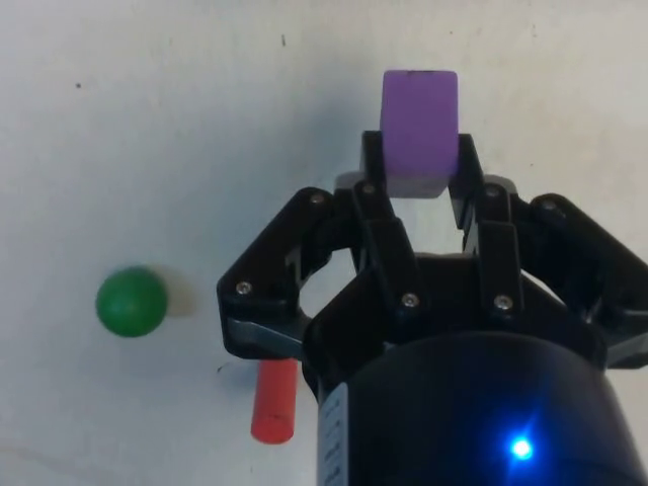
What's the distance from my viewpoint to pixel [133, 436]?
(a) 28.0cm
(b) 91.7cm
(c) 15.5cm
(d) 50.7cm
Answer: d
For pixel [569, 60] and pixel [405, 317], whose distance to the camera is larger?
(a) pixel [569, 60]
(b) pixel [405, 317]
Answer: a
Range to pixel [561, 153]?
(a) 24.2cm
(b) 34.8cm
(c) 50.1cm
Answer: b
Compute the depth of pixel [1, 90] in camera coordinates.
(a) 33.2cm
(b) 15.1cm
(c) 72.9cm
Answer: a
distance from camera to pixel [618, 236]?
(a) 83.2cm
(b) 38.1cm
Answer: b
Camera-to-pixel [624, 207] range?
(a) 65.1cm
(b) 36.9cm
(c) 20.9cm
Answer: b
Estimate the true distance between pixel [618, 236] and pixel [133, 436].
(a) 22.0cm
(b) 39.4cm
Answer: b
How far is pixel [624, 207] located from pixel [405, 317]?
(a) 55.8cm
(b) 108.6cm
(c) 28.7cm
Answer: c
